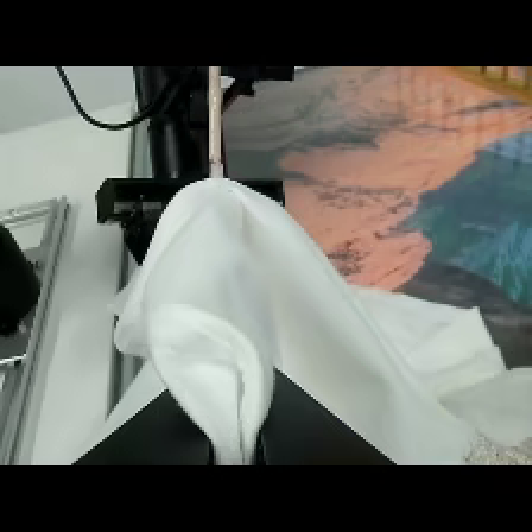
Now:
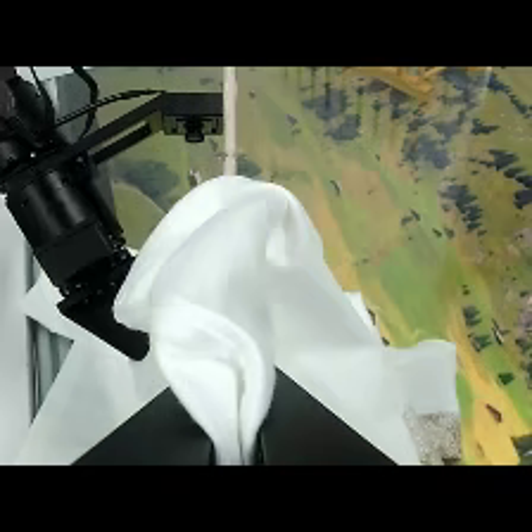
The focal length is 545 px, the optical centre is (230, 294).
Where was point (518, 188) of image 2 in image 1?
out of view
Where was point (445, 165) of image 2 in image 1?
out of view
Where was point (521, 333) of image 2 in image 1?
out of view
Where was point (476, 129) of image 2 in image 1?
out of view
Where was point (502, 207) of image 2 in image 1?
out of view
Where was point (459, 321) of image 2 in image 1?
out of view
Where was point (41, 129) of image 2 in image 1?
moved
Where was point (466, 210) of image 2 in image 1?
out of view
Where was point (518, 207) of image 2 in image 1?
out of view
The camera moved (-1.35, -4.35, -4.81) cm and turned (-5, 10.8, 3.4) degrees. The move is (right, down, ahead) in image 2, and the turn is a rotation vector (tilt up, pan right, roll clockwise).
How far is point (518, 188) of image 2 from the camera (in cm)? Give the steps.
Same point in image 1: out of view, so can't triangulate
Depth by eye: about 60.2 cm
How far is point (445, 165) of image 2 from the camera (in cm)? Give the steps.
Same point in image 1: out of view, so can't triangulate
Depth by eye: about 64.9 cm
